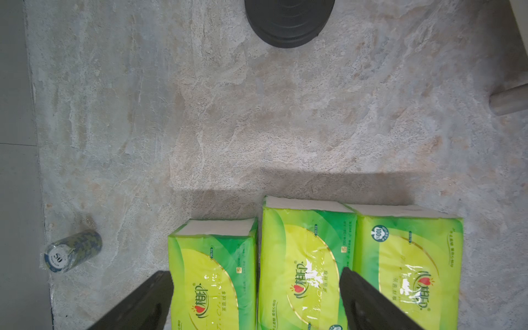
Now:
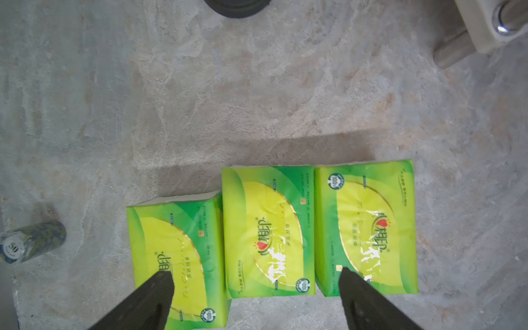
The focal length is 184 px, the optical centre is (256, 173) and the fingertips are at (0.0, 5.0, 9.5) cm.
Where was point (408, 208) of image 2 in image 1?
[454, 268]
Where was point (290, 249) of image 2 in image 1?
[327, 295]
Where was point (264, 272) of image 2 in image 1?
[298, 314]
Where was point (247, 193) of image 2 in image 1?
[288, 235]
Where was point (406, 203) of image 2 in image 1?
[453, 263]
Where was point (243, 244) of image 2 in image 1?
[279, 285]
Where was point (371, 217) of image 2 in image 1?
[414, 274]
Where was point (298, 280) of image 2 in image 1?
[332, 326]
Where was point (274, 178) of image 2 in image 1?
[315, 223]
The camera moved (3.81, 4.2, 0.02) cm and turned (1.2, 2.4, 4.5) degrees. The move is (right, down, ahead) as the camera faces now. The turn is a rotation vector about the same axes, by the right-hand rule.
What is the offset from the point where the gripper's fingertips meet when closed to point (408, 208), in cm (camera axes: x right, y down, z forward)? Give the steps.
Match in image 1: (454, 268)
Lens distortion: small, but non-square pixels can throw off triangulation
Depth by eye ≈ 18.1 cm
Right of the camera ≈ 14.9 cm
Down from the camera ≈ 3.2 cm
From the fingertips = (right, down, depth) - fingertips = (14.9, 3.2, 18.1) - (0.0, 5.0, 9.5) = (14.9, -1.8, 8.6) cm
Would closing now pinch that exact spot? no
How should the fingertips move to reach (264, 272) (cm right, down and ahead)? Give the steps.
Match in image 1: (298, 314)
Lens distortion: small
Corrected for the turn = (298, 314) rotated by (-1.2, -2.4, -4.5) degrees = (302, 315)
Shift in y = 315 - 272 = 43 px
Pixels from centre = 315 - 173 = 142 px
Depth = (focal length × move down - pixels from centre × move ahead) / shift = (184 × 4.2 - 142 × 0.02) / 43 = (772.8 - 2.84) / 43 = 769.96 / 43 = 17.9 cm
Right of the camera ≈ 0.8 cm
Down from the camera ≈ 8.9 cm
From the fingertips = (right, down, depth) - fingertips = (0.8, 8.9, 17.9) - (0.0, 5.0, 9.5) = (0.8, 3.9, 8.4) cm
Would closing now pinch that exact spot? no
